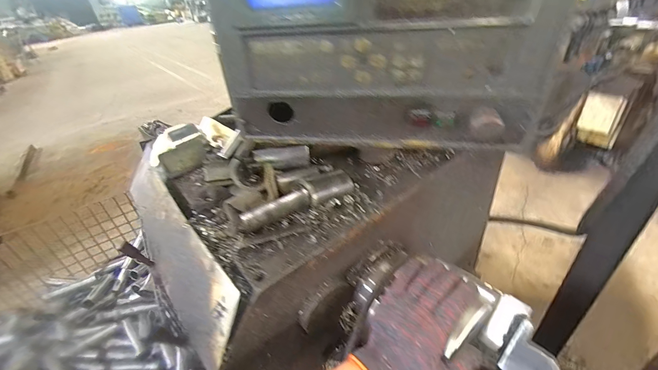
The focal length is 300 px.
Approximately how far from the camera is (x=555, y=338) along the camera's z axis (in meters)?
0.88

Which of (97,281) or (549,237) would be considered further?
(549,237)

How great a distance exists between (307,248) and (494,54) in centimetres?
35.0

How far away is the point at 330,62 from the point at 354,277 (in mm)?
337

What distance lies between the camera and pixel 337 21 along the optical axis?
38.4 cm

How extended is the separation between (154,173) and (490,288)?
0.71 metres

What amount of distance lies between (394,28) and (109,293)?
4.811 feet

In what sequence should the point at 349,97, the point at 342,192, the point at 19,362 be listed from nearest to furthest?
1. the point at 349,97
2. the point at 342,192
3. the point at 19,362

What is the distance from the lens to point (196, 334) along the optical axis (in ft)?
1.40

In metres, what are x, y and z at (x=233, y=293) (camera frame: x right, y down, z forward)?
(-0.121, 0.137, 0.380)

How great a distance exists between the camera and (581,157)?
2.22 meters

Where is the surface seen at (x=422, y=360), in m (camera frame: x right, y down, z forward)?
(0.109, 0.205, 0.353)

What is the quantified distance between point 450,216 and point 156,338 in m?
1.21

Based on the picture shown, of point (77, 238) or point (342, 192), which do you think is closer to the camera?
point (342, 192)

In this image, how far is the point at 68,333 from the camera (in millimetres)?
1187

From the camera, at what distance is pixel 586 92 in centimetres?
205.9

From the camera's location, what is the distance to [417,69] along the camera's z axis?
39.7 centimetres

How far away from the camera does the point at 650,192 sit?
622 mm

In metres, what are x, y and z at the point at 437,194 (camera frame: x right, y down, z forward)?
(0.220, 0.020, 0.611)

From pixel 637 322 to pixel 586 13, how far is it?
1.84m

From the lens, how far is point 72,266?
1280mm

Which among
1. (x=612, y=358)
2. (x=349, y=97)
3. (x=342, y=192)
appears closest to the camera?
(x=349, y=97)

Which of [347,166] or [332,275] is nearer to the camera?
[332,275]
